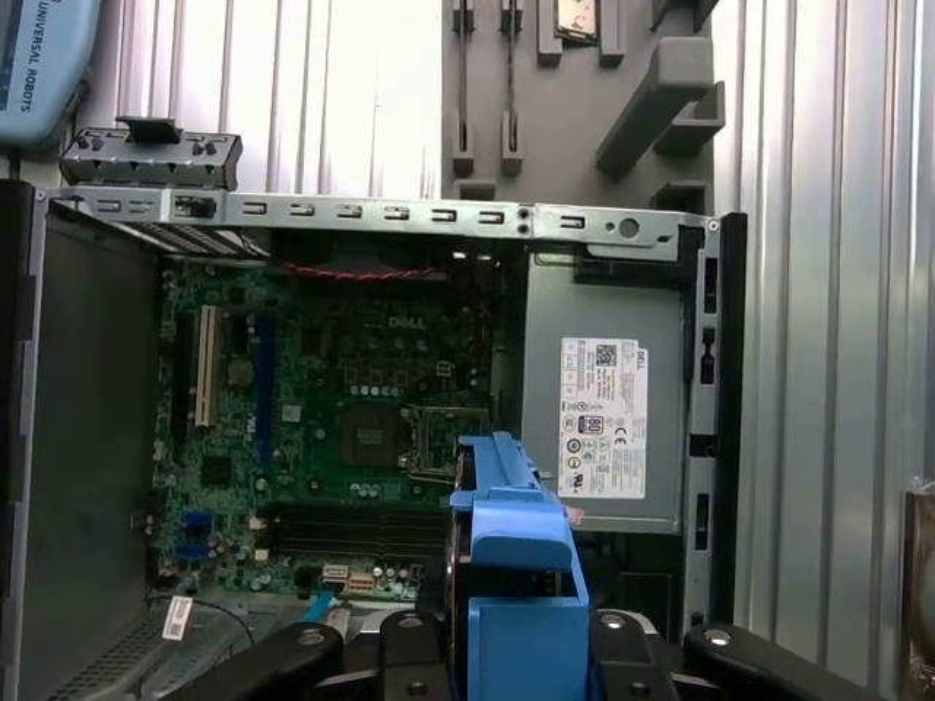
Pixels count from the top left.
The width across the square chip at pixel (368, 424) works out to 4 centimetres.
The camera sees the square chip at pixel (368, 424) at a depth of 42 centimetres.
